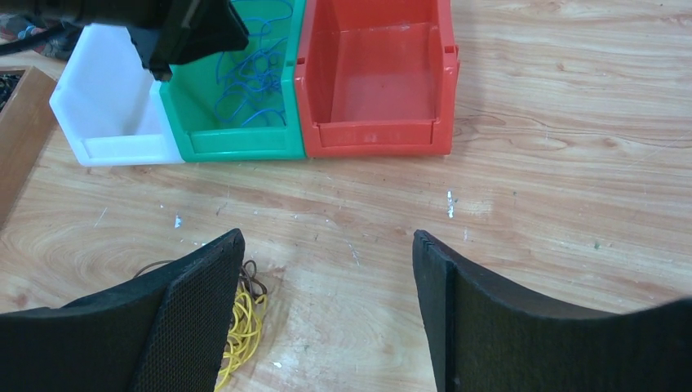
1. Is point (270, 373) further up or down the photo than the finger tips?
Point (270, 373) is further down in the photo.
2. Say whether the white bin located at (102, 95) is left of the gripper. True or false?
True
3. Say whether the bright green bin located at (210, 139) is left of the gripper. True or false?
True
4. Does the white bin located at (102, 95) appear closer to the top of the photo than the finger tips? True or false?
True.
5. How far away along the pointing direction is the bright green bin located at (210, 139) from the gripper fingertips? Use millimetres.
Estimated 157 millimetres.
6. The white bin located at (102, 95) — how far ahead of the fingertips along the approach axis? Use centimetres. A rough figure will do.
About 23 centimetres.
